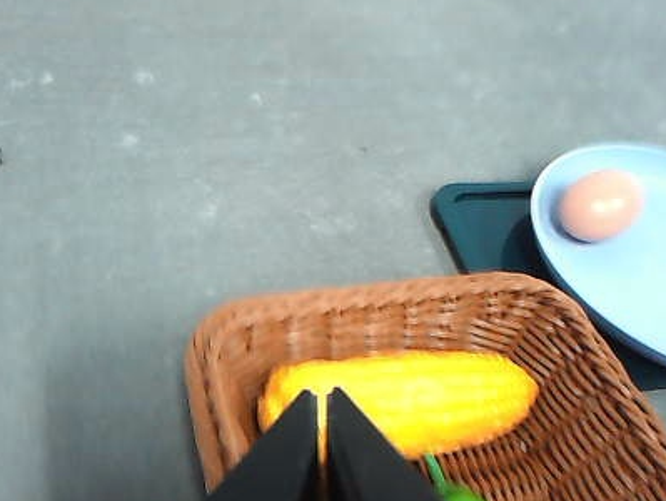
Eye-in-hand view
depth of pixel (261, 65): 59.5 centimeters.
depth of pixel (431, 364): 34.9 centimeters.
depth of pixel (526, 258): 49.5 centimeters.
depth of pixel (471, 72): 64.5 centimeters.
